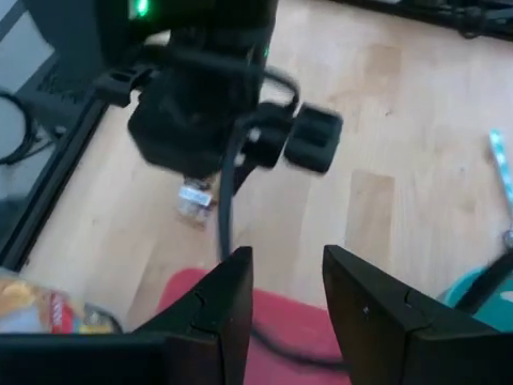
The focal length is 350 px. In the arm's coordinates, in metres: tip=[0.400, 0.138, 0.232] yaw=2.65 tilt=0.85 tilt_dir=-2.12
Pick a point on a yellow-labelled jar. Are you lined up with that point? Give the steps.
Yellow-labelled jar: at (4, 305)
Going straight down, the gripper lands at: (247, 341)
Error right in the picture ≈ -0.130 m
Error up in the picture ≈ -0.001 m
Picture right, in the arm's axes = (cos(yaw), sin(yaw)) = (cos(2.65), sin(2.65)) = (-0.882, 0.472)
Picture up, in the arm's axes = (-sin(yaw), cos(yaw)) = (-0.472, -0.882)
Move = error right × picture right + error up × picture up = -0.130 × (-0.882, 0.472) + (-0.001) × (-0.472, -0.882) = (0.115, -0.060) m
Goal = tip + move = (0.400, 0.138) + (0.115, -0.060) = (0.515, 0.078) m
Distance to move = √(0.115² + (-0.060)²) = 0.130 m
Lined up (within 0.02 m)? 0.130 ≥ 0.02, so no
